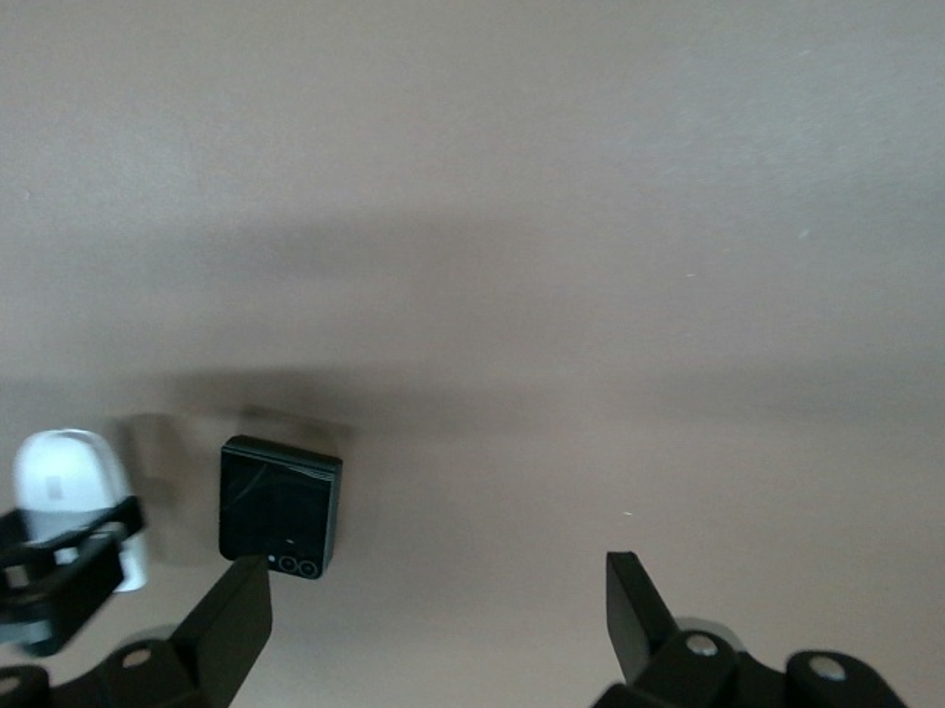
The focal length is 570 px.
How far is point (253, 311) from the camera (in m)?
0.333
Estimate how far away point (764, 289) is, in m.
0.296
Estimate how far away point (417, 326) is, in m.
0.324
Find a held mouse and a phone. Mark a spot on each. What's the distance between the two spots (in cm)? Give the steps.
Held mouse: at (65, 496), depth ≈ 33.9 cm
Phone: at (282, 503), depth ≈ 34.8 cm
Gap across the image ≈ 12.8 cm
Depth gap = 34.8 - 33.9 = 0.9 cm
Straight-line distance = √(gap across the image² + depth gap²) = √(12.8² + 0.9²) = 12.8 cm
